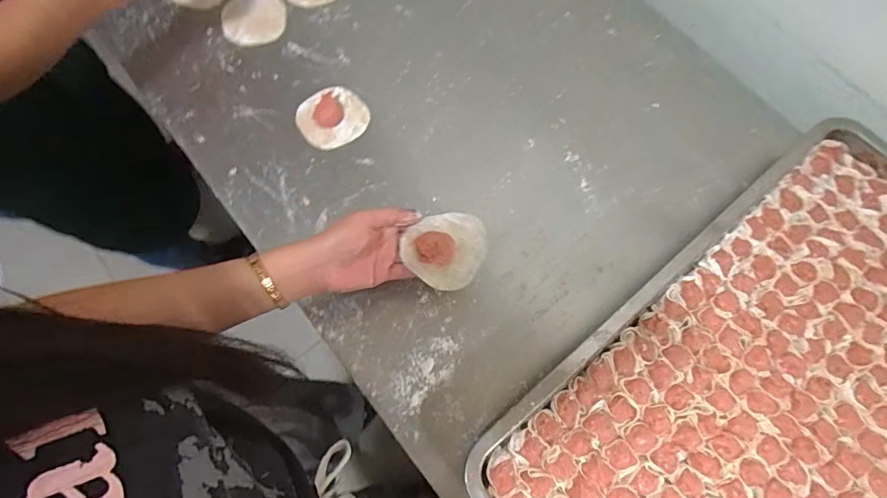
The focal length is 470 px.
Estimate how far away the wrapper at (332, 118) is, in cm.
59.1
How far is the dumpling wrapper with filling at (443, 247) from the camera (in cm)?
45.6
